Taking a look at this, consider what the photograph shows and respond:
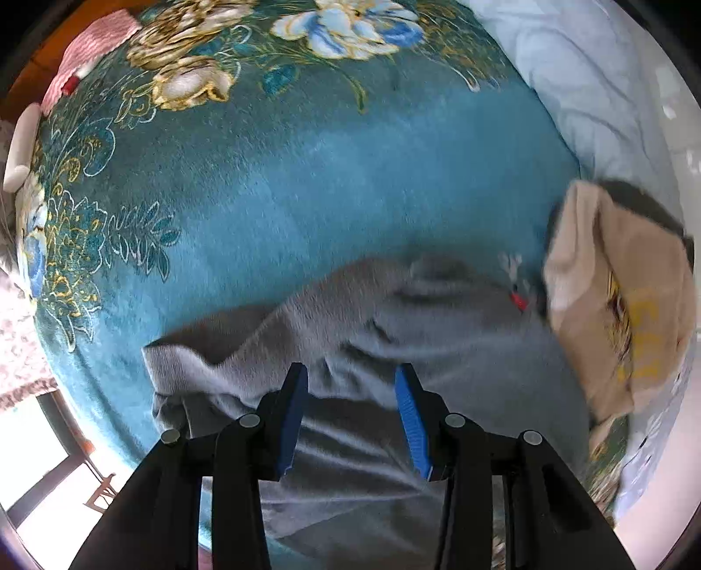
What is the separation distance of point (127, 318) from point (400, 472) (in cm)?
25.0

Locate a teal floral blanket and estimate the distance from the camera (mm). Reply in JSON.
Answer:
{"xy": [306, 175], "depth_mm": 178}

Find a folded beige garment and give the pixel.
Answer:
[614,298]

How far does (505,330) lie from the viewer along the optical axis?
17.4cm

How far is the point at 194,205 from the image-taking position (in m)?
0.17

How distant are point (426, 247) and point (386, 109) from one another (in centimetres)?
12.3

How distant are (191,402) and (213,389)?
2.4 cm

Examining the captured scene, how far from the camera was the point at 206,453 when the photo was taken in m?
0.07

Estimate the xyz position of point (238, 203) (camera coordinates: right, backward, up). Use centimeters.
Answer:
(-7.8, -17.1, 6.8)

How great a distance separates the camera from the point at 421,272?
0.591ft

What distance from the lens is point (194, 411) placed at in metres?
0.16

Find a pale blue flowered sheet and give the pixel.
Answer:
(591,88)

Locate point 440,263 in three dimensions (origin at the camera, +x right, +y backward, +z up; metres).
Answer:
(0.066, -0.186, 0.026)

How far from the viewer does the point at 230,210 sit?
0.560 feet

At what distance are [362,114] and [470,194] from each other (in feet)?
0.36

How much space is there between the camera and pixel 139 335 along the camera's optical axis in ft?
0.53

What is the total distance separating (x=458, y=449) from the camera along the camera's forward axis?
0.205ft

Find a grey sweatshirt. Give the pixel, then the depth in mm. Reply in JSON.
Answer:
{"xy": [394, 346], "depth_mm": 175}
